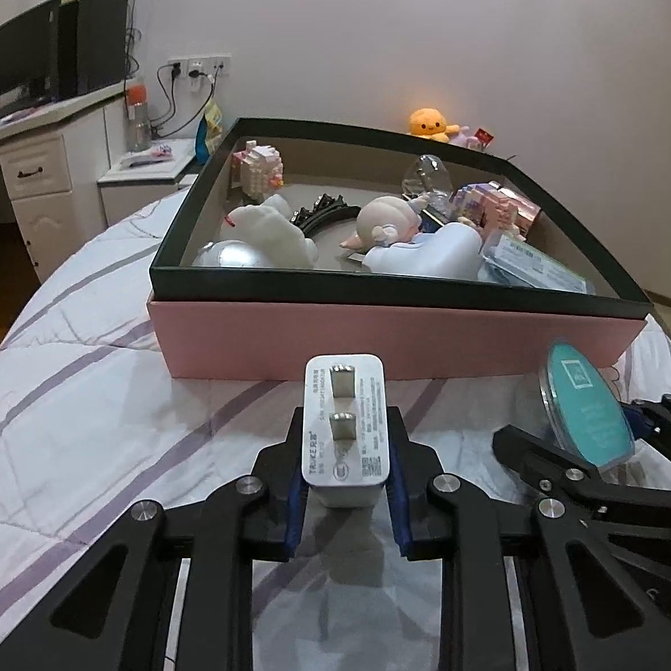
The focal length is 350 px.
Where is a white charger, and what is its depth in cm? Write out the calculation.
Pixel: (346, 431)
Edges: (303, 430), (387, 430)
Apparent size = 387 − 303 = 84 px
Physical size ≈ 2.3 cm
Distance = focal length × physical size ÷ apparent size = 350 × 2.3 ÷ 84 = 9.6 cm
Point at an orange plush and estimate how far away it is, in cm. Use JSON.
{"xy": [428, 125], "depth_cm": 104.5}
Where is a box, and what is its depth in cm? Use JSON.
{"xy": [223, 324], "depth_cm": 12.5}
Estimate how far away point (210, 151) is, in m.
1.052
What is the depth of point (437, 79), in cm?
105.2
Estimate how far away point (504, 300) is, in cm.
13.7
